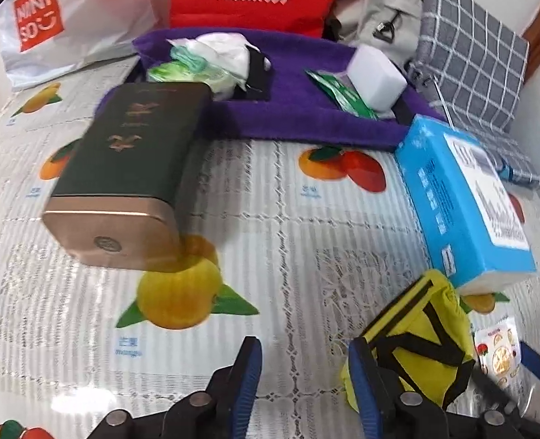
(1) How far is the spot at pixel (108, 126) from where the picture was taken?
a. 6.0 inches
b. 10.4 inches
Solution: a. 6.0 inches
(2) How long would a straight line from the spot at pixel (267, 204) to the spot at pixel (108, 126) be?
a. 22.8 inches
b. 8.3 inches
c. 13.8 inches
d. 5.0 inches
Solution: d. 5.0 inches
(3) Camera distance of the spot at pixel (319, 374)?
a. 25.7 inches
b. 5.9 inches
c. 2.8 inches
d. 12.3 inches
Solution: b. 5.9 inches
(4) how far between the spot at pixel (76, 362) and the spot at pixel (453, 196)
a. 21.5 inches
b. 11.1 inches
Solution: b. 11.1 inches
